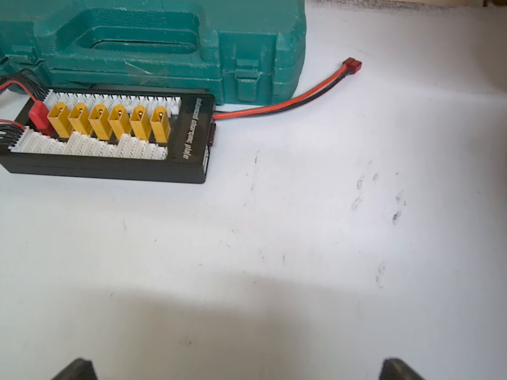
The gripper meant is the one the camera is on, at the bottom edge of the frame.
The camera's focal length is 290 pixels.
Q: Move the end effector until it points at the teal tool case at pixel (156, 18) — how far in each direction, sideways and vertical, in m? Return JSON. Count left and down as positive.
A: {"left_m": 0.062, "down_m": -0.108}
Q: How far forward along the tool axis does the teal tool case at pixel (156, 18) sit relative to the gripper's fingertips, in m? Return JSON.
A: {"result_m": 0.198}
